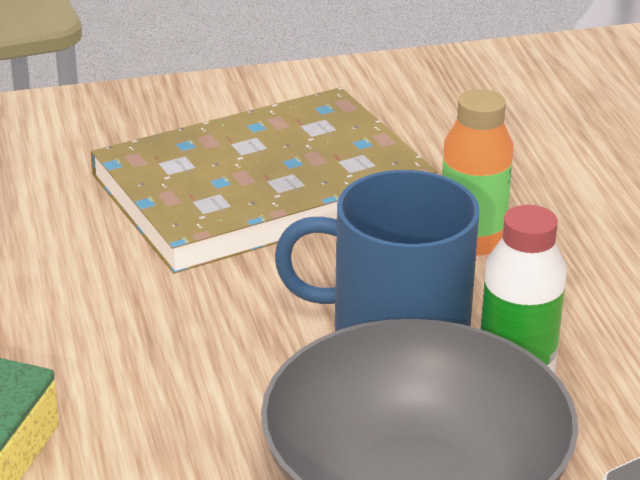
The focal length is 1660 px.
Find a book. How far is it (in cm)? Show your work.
Pixel: (246, 175)
Edge pixels: (125, 214), (403, 141)
Apparent size = √((403 − 125)² + (214 − 141)²) = 287 px
True size ≈ 20.2 cm
Distance = focal length × true size ÷ apparent size = 1660 × 20.2 ÷ 287 = 116.8 cm
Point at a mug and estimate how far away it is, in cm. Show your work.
Pixel: (390, 267)
Edge pixels: (275, 253), (476, 247)
Apparent size = √((476 − 275)² + (253 − 247)²) = 201 px
True size ≈ 12.0 cm
Distance = focal length × true size ÷ apparent size = 1660 × 12.0 ÷ 201 = 99.1 cm
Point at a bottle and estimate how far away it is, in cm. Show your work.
Pixel: (482, 160)
Edge pixels: (442, 169), (510, 174)
Apparent size = √((510 − 442)² + (174 − 169)²) = 68 px
True size ≈ 4.4 cm
Distance = focal length × true size ÷ apparent size = 1660 × 4.4 ÷ 68 = 107.4 cm
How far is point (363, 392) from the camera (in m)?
0.945
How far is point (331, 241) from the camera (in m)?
1.101
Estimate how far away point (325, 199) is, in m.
1.106
